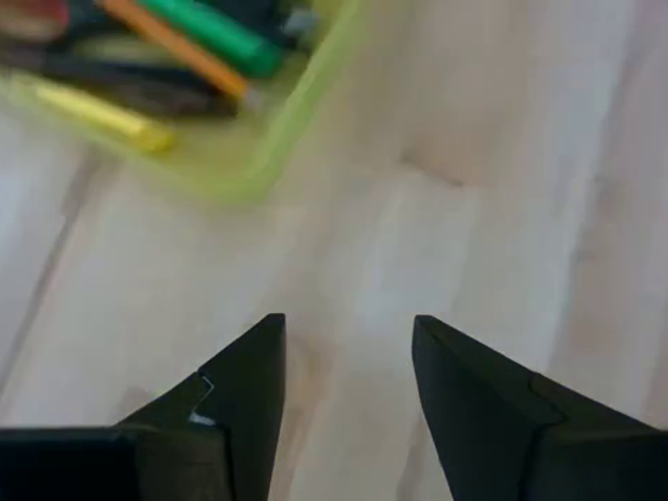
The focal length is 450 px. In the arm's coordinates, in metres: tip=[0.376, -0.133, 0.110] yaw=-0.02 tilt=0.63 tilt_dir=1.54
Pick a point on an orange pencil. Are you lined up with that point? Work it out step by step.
Orange pencil: pixel (191, 54)
Going straight down, the gripper lands at: (330, 359)
Gap right in the image: about -0.068 m
Gap up in the image: about 0.145 m
Image right, in the arm's axes = (cos(yaw), sin(yaw)) = (cos(-0.02), sin(-0.02)) = (1.000, -0.020)
Image up, in the arm's axes = (-sin(yaw), cos(yaw)) = (0.020, 1.000)
Move = gap right * image right + gap up * image up = -0.068 * (1.000, -0.020) + 0.145 * (0.020, 1.000) = (-0.065, 0.146) m
New position = tip + move = (0.376, -0.133) + (-0.065, 0.146) = (0.311, 0.013) m
Distance to move = sqrt((-0.065)^2 + 0.146^2) = 0.160 m
Lined up (within 0.02 m)? 0.160 >= 0.02, so no
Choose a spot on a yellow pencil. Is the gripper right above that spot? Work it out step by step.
Yellow pencil: pixel (103, 114)
Going straight down, the gripper lands at: (330, 359)
Gap right in the image: about -0.112 m
Gap up in the image: about 0.118 m
Image right, in the arm's axes = (cos(yaw), sin(yaw)) = (cos(-0.02), sin(-0.02)) = (1.000, -0.020)
Image up, in the arm's axes = (-sin(yaw), cos(yaw)) = (0.020, 1.000)
Move = gap right * image right + gap up * image up = -0.112 * (1.000, -0.020) + 0.118 * (0.020, 1.000) = (-0.110, 0.120) m
New position = tip + move = (0.376, -0.133) + (-0.110, 0.120) = (0.266, -0.013) m
Distance to move = sqrt((-0.110)^2 + 0.120^2) = 0.163 m
Lined up (within 0.02 m)? 0.163 >= 0.02, so no
